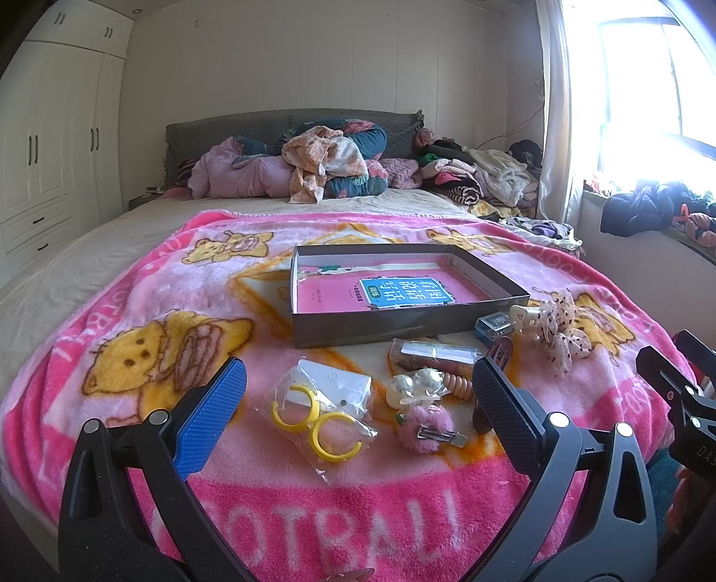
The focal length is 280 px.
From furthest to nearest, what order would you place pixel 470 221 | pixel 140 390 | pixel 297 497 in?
pixel 470 221 > pixel 140 390 > pixel 297 497

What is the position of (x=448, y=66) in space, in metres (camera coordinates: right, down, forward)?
(0.853, -2.050, 1.871)

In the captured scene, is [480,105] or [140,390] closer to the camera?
[140,390]

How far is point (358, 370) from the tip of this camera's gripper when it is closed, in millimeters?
128

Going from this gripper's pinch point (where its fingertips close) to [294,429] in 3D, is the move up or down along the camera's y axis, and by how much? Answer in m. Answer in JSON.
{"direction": "down", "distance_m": 0.067}

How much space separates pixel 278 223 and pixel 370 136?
1.02 metres

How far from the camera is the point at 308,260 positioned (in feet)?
1.54

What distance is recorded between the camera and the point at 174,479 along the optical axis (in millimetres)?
41

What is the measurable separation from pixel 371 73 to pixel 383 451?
2596mm

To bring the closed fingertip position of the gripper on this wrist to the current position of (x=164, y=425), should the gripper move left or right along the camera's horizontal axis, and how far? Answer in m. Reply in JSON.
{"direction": "left", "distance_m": 0.057}

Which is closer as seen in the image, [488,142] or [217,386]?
[217,386]

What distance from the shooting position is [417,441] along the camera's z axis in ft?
0.54

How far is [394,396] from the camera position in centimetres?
20.8

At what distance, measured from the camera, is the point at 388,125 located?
1.94m

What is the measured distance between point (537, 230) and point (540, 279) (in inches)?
45.35

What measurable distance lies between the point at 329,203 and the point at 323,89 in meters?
1.53

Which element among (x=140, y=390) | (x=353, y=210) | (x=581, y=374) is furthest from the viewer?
(x=353, y=210)

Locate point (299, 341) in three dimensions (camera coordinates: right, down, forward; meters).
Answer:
(-0.059, 0.057, 0.272)

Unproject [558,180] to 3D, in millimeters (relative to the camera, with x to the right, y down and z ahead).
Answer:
(1407, -733, 1446)

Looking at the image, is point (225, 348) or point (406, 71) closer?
point (225, 348)

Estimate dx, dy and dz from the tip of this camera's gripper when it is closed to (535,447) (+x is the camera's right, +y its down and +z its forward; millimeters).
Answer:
(50, 10, -76)

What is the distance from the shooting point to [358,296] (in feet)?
1.25

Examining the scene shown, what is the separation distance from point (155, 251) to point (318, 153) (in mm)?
925

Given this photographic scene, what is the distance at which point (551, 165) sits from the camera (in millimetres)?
1462

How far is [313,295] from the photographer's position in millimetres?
377

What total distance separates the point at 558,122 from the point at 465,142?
1.04 m

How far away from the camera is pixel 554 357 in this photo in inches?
9.61
